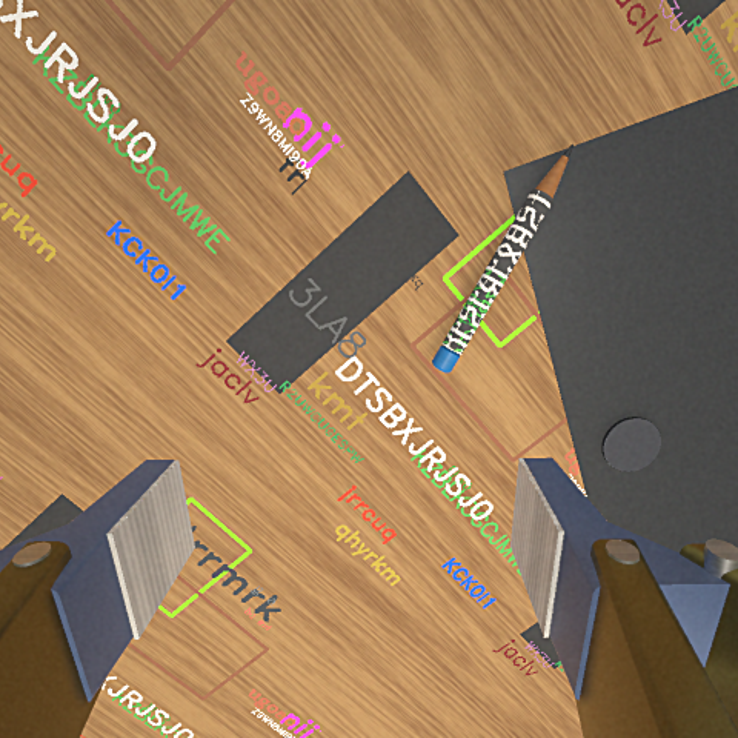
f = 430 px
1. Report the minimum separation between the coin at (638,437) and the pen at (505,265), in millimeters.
69
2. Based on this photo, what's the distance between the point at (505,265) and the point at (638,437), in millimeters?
90
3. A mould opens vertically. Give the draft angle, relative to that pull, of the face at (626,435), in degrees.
90
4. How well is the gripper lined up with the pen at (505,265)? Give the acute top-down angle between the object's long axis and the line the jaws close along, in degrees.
61
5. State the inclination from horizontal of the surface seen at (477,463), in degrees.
0
